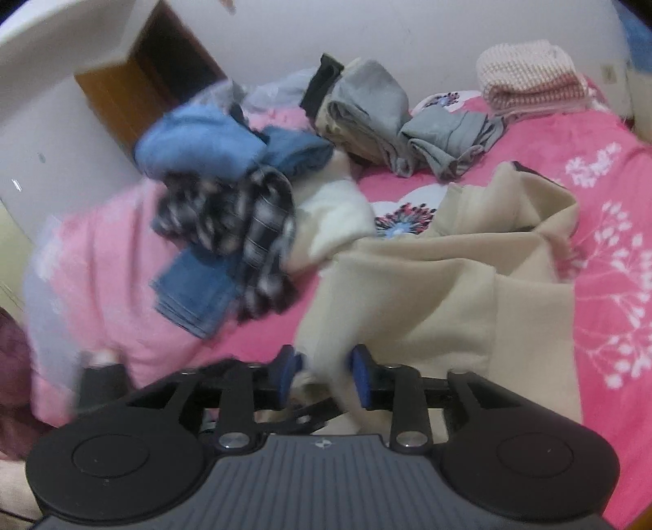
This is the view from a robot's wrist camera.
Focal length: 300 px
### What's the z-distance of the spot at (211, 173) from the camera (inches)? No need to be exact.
18 inches

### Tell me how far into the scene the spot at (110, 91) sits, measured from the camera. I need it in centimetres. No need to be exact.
160 centimetres

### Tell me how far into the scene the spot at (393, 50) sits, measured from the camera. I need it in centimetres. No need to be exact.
124 centimetres

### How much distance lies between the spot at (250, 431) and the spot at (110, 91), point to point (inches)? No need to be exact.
108 inches

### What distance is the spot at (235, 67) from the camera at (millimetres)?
1689 millimetres

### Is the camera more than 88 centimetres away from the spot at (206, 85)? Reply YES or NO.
YES

